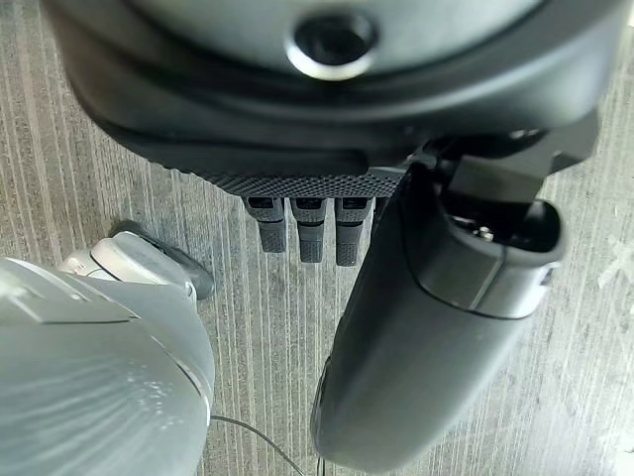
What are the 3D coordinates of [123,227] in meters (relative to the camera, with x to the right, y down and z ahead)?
(-0.372, -0.042, 0.534)

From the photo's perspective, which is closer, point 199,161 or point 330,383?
point 199,161

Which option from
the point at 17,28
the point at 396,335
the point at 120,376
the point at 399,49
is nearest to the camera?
the point at 399,49

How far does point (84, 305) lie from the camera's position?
192 millimetres

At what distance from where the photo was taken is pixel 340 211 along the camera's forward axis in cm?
14.6

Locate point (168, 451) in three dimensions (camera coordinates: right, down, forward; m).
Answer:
(-0.093, 0.114, 0.171)

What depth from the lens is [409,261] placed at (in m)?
0.058

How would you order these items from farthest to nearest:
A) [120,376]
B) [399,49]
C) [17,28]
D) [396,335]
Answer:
1. [17,28]
2. [120,376]
3. [396,335]
4. [399,49]

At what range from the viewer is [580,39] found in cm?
4.0

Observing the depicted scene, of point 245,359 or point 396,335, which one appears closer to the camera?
point 396,335

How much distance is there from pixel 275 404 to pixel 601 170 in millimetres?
911

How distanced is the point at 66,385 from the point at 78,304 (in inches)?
2.51

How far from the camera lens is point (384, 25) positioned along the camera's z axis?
0.039m

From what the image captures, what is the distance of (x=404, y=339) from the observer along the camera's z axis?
64 mm

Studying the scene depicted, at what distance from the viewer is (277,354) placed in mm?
638

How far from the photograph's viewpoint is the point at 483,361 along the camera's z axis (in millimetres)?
64

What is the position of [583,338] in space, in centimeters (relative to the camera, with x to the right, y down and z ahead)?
(72.9, 25.3, 86.8)

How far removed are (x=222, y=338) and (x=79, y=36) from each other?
61.7 cm

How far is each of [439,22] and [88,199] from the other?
0.644 metres

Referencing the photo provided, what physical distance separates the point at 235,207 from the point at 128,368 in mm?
402

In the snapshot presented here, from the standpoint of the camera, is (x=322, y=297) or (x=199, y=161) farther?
(x=322, y=297)

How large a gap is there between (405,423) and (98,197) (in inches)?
24.42

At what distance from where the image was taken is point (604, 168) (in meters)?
0.686
